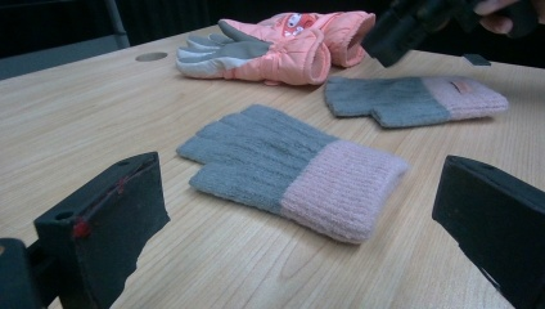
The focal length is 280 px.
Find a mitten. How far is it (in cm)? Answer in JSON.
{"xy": [289, 61], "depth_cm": 29.6}
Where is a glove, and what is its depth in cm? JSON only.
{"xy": [280, 168], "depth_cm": 18.4}
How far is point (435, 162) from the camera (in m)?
0.20
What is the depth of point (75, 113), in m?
0.29
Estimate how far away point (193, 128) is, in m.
0.26
